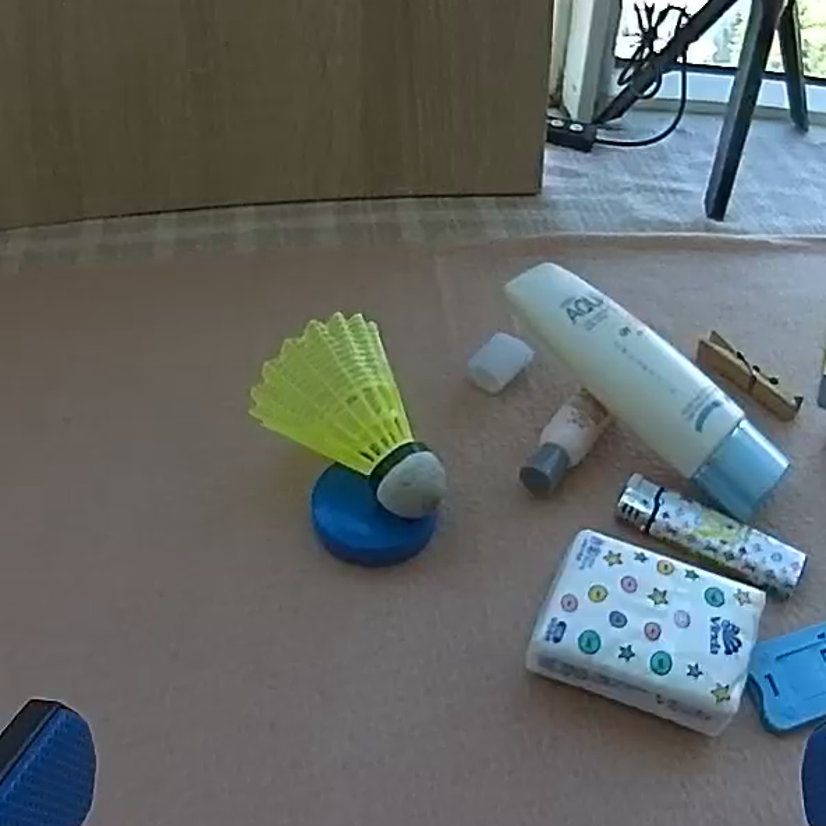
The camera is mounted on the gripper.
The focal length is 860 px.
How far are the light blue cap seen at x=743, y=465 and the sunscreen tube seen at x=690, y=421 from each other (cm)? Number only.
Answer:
2.9
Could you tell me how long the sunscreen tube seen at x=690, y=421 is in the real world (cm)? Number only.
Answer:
14.2
